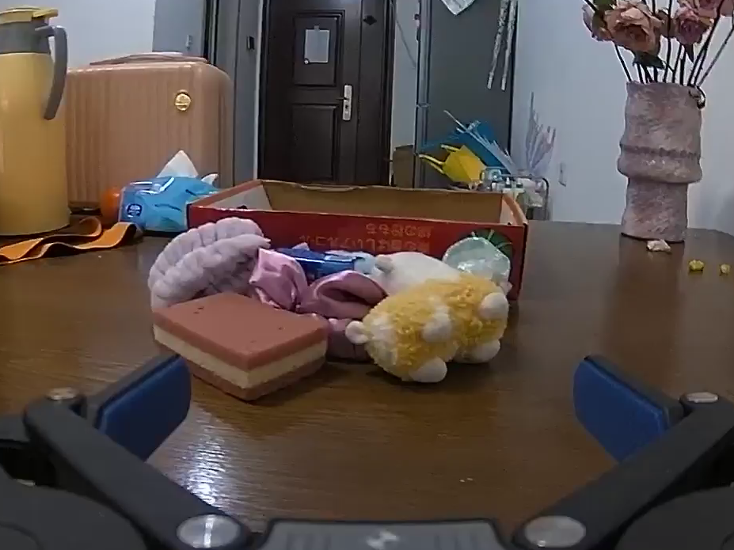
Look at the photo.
<question>Which direction, right or left, should a viewer glance to move from the white-and-yellow stuffed animal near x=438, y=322 over to the pink sponge block near x=249, y=347 in this picture?</question>
<answer>left</answer>
<question>From the camera's view, does putting your hand on the right side of the pink sponge block near x=249, y=347 and pushing move the pink sponge block near x=249, y=347 toward the white-and-yellow stuffed animal?</question>
<answer>no</answer>
<question>Would the NumPy slice img[:, img.shape[1] // 2:] include the part of the pink suitcase near x=138, y=108?</question>
<answer>no</answer>
